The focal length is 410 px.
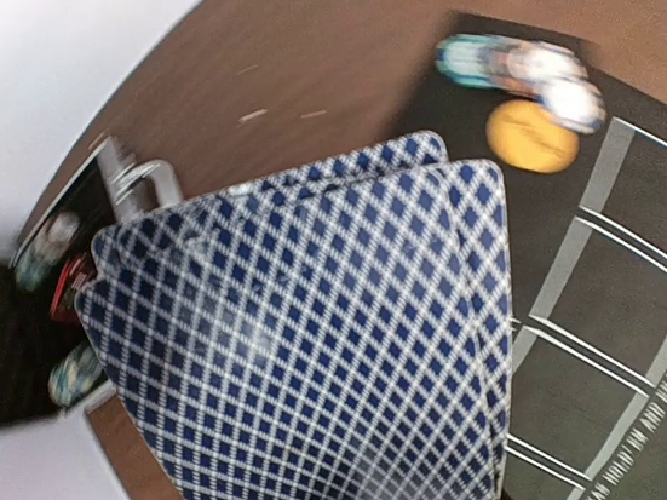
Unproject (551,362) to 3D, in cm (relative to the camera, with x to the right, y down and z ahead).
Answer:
(13.8, 7.0, 22.5)

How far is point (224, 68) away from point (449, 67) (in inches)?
7.90

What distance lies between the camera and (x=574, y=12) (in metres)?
0.24

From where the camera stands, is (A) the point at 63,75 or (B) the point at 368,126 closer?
(B) the point at 368,126

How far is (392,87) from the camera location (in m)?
0.28

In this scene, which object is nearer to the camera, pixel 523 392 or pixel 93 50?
pixel 523 392

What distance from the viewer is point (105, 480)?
370 mm

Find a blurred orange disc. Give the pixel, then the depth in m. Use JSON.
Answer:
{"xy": [533, 137], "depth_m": 0.239}

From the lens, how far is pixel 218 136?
0.33 meters

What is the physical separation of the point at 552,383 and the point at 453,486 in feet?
0.69

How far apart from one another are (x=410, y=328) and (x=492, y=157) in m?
0.23

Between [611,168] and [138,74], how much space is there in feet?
1.46

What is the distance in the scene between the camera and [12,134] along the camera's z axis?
1.179ft

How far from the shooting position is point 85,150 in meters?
0.41

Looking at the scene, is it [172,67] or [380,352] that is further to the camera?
[172,67]

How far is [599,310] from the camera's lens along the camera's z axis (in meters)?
0.22

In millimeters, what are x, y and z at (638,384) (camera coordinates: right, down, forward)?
(198, 85, 202)

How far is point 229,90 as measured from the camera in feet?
1.09
